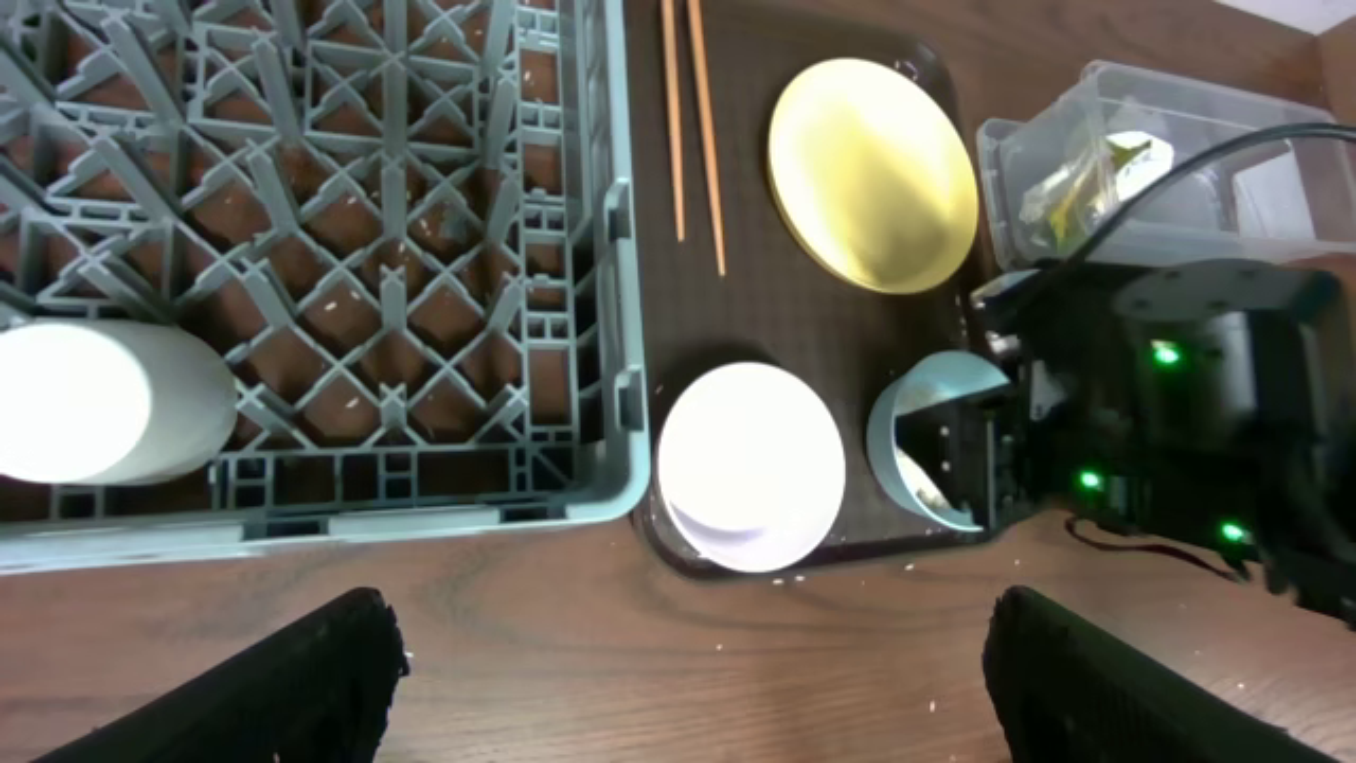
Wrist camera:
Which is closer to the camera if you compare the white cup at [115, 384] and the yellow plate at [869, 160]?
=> the white cup
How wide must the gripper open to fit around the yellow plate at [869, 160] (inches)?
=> ~7.2 inches
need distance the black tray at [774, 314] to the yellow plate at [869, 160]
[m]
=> ~0.156 metres
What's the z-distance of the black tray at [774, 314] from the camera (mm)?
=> ~472 millimetres
